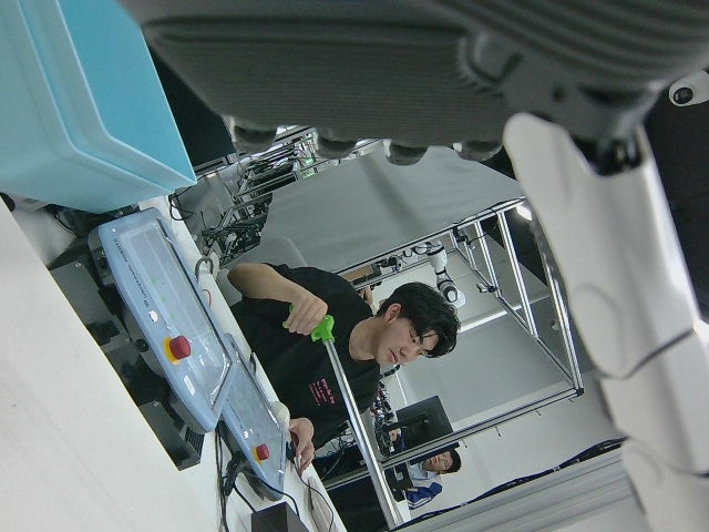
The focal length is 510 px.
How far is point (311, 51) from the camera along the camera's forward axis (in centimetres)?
7.8

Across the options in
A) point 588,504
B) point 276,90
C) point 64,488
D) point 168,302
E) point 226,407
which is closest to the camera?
point 276,90

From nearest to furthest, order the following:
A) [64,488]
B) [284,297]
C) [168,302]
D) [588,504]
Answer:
[64,488], [588,504], [168,302], [284,297]

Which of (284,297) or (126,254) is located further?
(284,297)

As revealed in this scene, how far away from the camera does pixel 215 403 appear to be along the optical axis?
0.709 m

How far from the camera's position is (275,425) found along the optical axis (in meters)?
1.155

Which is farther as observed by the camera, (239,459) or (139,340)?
(239,459)

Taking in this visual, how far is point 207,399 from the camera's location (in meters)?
0.691

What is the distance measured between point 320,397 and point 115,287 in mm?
921

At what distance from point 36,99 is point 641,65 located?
517 millimetres

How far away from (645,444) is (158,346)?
23.91 inches

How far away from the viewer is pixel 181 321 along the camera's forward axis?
2.341 feet

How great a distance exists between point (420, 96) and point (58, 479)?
45.3 centimetres

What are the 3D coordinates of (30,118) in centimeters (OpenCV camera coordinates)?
(-29.0, -13.0, 45.5)

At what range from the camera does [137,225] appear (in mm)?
700

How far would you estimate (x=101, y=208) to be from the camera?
64.2cm

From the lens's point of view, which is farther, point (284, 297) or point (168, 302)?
point (284, 297)

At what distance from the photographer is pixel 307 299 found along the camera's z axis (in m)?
1.182

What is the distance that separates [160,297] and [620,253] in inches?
26.33

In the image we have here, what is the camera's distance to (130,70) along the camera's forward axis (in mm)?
691

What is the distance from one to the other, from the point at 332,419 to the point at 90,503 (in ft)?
3.554

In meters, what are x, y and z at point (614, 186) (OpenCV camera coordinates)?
(0.038, -0.011, 0.076)

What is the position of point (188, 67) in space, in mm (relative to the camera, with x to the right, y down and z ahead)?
(-28, -32, 84)
